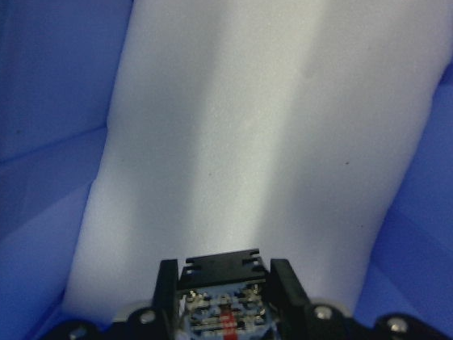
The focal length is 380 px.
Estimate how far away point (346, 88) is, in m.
0.212
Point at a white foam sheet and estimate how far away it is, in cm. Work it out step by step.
Pixel: (279, 73)
Edges: (112, 100), (404, 169)
Size in the image = √((404 - 112)² + (169 - 100)²) = 300 px
True size ≈ 17.5 cm
Depth = focal length · true size / size in the image = 380 · 17.5 / 300 = 22.2 cm
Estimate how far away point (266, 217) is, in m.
0.227
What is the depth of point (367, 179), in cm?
21.9
